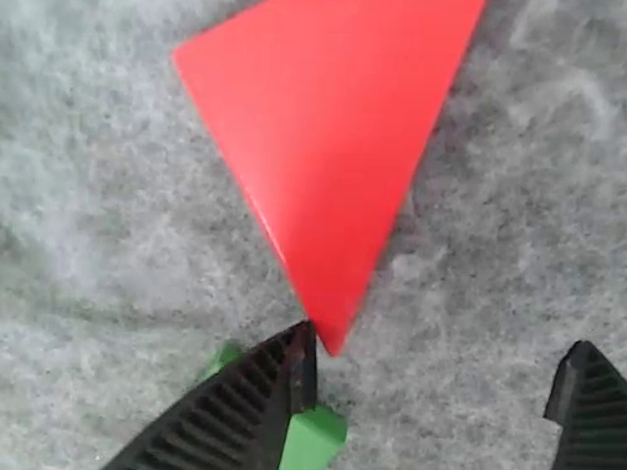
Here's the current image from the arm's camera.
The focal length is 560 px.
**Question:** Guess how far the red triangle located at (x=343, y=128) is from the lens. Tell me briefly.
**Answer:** 11cm from the camera.

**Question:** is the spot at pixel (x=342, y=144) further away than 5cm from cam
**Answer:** yes

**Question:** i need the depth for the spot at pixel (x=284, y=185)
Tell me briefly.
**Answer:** 11cm or so.

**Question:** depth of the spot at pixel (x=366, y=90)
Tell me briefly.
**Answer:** I'd say 10cm.

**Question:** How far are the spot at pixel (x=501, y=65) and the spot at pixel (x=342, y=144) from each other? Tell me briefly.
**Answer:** I get 4cm.

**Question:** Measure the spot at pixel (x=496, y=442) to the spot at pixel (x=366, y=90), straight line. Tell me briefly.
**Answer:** Roughly 9cm.

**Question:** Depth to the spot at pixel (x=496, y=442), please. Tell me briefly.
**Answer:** Around 14cm.

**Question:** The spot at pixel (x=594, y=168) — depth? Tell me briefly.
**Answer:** About 11cm.

